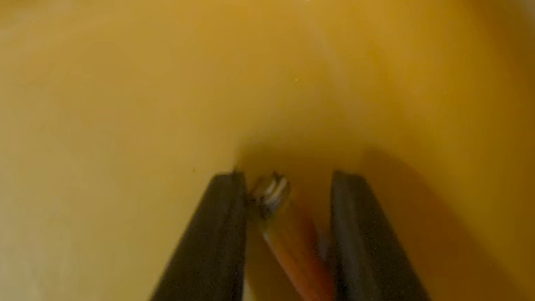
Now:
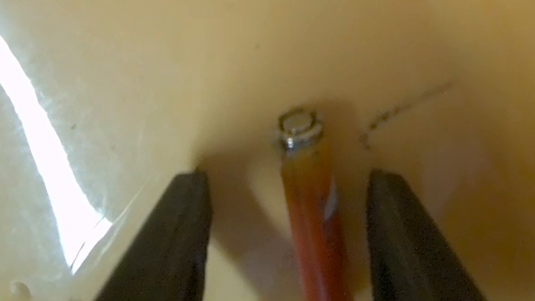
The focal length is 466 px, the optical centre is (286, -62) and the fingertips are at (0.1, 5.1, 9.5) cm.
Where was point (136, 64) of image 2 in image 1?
[71, 186]
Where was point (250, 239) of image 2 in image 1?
out of view
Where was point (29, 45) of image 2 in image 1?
out of view
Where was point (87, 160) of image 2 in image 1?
[4, 287]
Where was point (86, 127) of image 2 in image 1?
[8, 251]
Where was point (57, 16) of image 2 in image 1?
out of view
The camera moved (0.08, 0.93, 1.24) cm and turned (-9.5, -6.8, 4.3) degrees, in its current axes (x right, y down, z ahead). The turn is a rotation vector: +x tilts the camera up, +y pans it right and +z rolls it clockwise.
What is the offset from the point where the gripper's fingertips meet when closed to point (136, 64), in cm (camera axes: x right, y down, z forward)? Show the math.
Match in image 1: (71, 186)
Lens distortion: small, but non-square pixels can throw off triangulation
Depth by eye ≈ 9.4 cm
Right of the camera ≈ -3.0 cm
Down from the camera ≈ 2.4 cm
From the fingertips = (right, down, depth) − fingertips = (-3.0, 2.4, 9.4) − (0.1, 5.1, 9.5) = (-3.1, -2.7, -0.1) cm
Is that point where the fingertips would close? no
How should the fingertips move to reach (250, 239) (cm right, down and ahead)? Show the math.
Match in image 1: out of view, so can't triangulate
Depth by eye ≈ 9.9 cm
Right of the camera ≈ -0.8 cm
Down from the camera ≈ 6.0 cm
From the fingertips = (right, down, depth) − fingertips = (-0.8, 6.0, 9.9) − (0.1, 5.1, 9.5) = (-0.9, 0.9, 0.4) cm
Is that point where the fingertips would close? yes
